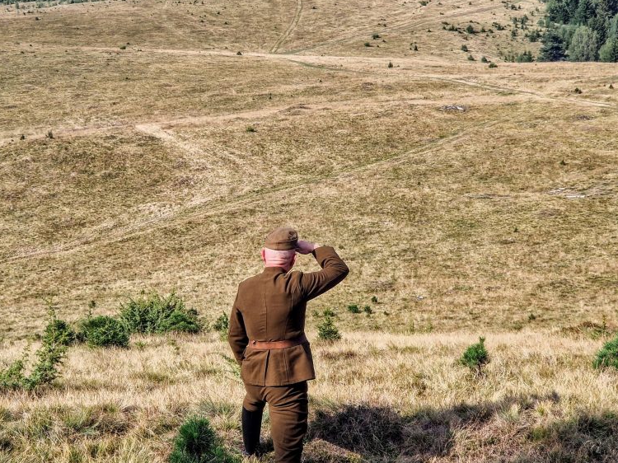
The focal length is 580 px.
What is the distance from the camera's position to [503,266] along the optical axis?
28.4 metres

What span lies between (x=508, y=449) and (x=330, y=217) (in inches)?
1157

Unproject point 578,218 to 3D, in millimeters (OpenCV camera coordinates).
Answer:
(14922, -736, 33245)

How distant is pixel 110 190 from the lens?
4138cm

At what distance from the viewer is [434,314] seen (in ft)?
79.1

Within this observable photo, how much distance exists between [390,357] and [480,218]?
23489mm

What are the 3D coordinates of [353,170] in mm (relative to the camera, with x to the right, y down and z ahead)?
(3422, -4735, 44837)

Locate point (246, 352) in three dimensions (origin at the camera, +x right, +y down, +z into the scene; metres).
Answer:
(-0.75, 1.44, 6.98)

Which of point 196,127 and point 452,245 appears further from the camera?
point 196,127

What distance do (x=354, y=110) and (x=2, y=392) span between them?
50.6m

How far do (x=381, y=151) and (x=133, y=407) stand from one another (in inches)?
1635

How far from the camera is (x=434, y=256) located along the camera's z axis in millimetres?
30311

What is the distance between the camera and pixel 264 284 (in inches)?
264

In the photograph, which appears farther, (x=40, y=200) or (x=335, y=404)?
(x=40, y=200)

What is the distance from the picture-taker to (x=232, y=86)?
6746 centimetres

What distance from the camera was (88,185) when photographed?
4182 centimetres

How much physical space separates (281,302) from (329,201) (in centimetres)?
3269

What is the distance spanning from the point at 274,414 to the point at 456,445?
2.58m

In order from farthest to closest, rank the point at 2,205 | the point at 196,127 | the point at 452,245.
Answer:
the point at 196,127 → the point at 2,205 → the point at 452,245

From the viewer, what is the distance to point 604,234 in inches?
1219

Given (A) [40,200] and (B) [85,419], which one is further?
(A) [40,200]

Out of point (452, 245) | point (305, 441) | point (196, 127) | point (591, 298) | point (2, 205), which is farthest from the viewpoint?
point (196, 127)

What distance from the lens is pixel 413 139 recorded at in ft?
165
